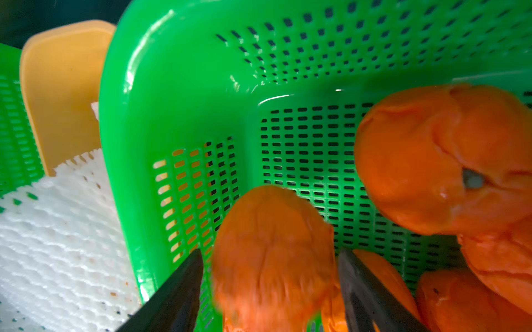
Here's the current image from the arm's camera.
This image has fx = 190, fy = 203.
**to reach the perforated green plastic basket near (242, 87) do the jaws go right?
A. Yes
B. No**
B. No

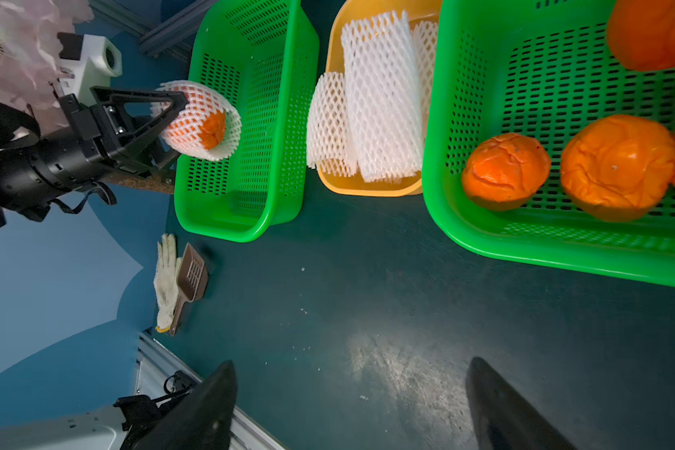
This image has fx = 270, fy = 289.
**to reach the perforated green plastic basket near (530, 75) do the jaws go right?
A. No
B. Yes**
B. Yes

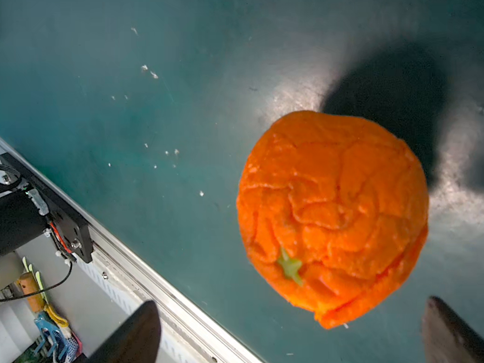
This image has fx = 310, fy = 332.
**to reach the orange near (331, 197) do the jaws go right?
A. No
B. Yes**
B. Yes

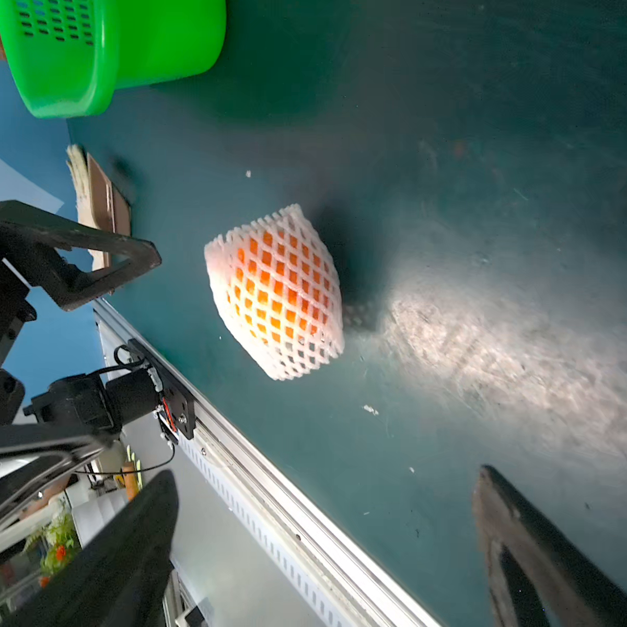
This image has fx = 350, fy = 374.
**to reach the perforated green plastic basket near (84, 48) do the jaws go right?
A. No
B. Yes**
A. No

